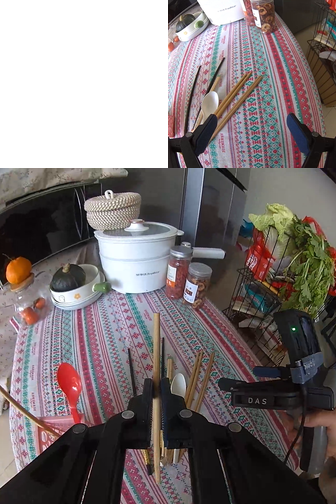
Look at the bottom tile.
**What's the depth of pixel (91,329) in this frame (mm)?**
It's about 357 millimeters away.

**For this image, determine the depth of pixel (69,421). I need it in mm.**
142 millimeters from the camera.

**Distance of the single pale wooden chopstick located at (156,348) from the lens (mm)?**
The single pale wooden chopstick located at (156,348) sits about 139 millimeters away.

**Looking at this photo, what's the depth of pixel (129,332) (mm)?**
Somewhere near 363 millimeters.

**What depth does the camera see pixel (81,410) at (mm)?**
The depth is 236 millimeters.

